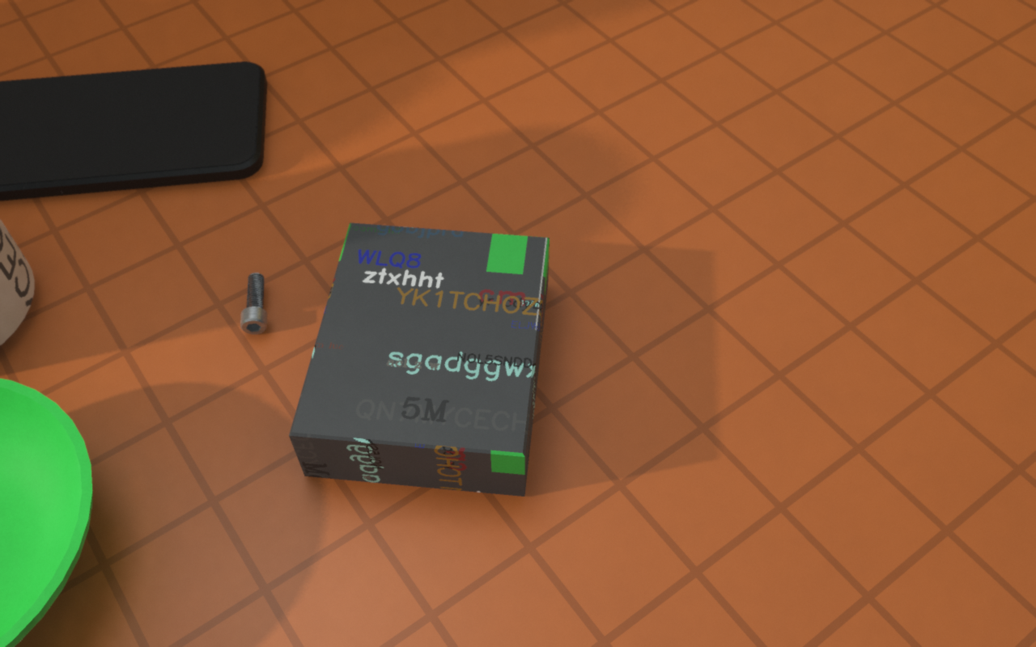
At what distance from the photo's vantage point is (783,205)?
37.9cm

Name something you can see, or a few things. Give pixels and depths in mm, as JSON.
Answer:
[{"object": "bolt", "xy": [254, 306], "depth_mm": 337}]

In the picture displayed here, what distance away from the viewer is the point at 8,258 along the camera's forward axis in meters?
0.328

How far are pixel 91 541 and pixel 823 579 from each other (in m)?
0.225

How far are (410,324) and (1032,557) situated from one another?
0.206m

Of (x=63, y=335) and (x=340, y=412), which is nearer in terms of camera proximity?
(x=340, y=412)

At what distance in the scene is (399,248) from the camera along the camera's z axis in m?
0.329

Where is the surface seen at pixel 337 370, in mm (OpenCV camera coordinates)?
(-57, 15, 298)

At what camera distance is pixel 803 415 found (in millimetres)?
320

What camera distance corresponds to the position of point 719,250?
0.365m

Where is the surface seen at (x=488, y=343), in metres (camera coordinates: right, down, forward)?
(-0.009, 0.006, 0.305)

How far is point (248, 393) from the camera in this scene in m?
0.326

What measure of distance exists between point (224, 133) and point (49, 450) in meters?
0.155

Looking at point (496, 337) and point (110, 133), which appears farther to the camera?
point (110, 133)

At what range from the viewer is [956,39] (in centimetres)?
44.3

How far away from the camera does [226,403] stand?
1.062ft

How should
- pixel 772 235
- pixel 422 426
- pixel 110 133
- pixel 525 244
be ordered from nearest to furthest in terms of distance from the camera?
pixel 422 426, pixel 525 244, pixel 772 235, pixel 110 133

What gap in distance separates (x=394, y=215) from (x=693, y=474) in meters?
0.156
